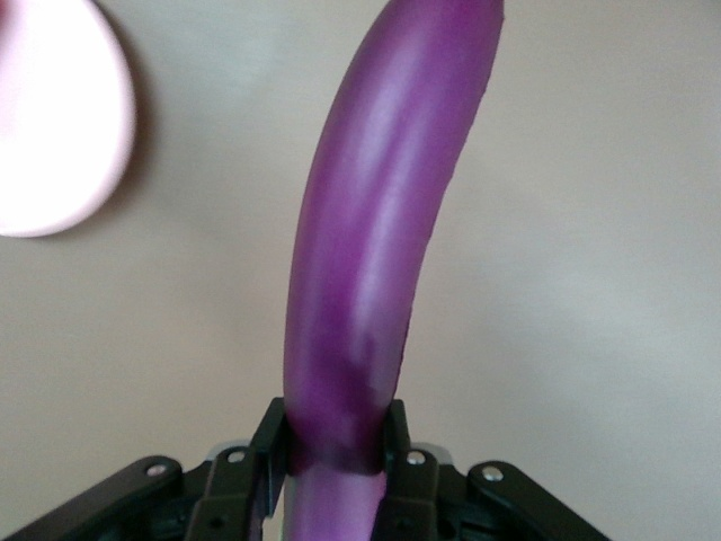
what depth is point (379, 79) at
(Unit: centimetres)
about 10.0 cm
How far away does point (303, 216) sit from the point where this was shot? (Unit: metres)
about 0.118 m
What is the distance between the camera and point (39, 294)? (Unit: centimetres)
about 36.2 cm
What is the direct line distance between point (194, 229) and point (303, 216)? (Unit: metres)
about 0.259 m
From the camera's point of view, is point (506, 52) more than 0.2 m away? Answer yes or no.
yes
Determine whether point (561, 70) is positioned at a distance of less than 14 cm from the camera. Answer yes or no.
no
